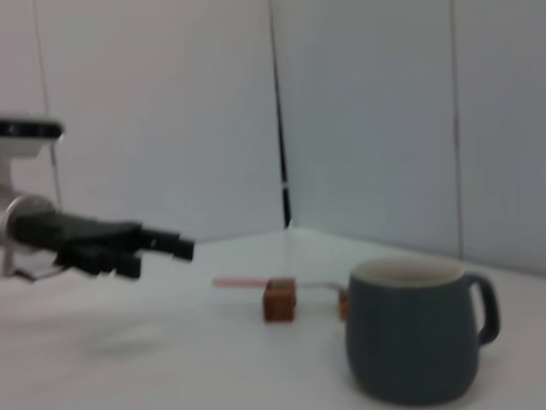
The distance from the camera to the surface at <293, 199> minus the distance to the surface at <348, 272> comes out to 33.7 centimetres.
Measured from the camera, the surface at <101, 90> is 83.9 centimetres away.
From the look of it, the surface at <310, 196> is 98.7 centimetres from the camera.
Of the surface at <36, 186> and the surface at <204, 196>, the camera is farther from the surface at <204, 196>.
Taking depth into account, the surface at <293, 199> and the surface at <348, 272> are 35.8 centimetres apart.
